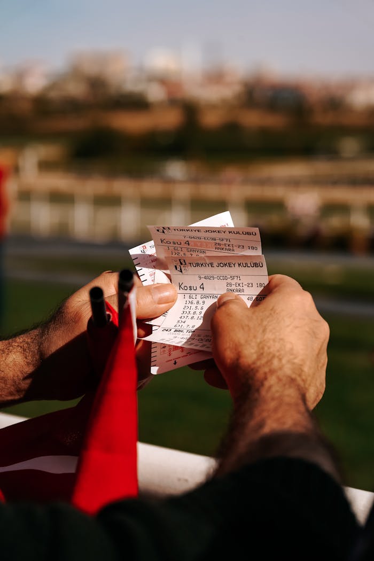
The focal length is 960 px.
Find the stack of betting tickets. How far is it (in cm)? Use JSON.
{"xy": [197, 282], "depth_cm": 73.0}
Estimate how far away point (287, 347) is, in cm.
62.5
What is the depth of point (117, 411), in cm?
59.9
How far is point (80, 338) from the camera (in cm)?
75.9
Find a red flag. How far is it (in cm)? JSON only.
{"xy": [112, 429], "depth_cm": 59.2}
